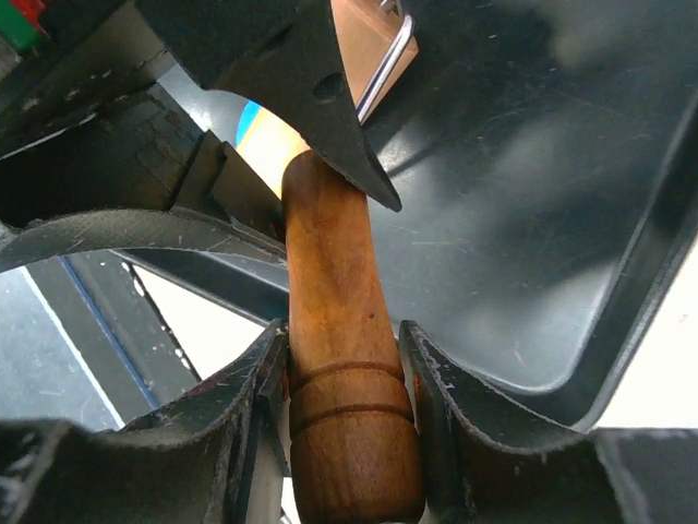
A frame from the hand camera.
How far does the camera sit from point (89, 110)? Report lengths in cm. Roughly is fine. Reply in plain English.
Along the camera's viewing axis, point (89, 110) is 10 centimeters out.

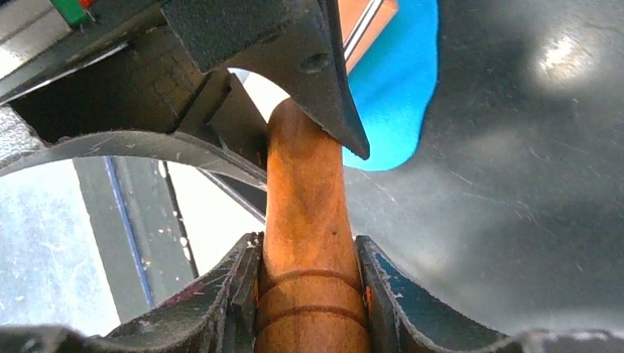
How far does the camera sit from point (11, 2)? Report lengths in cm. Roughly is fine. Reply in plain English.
Along the camera's viewing axis, point (11, 2) is 7 centimeters out.

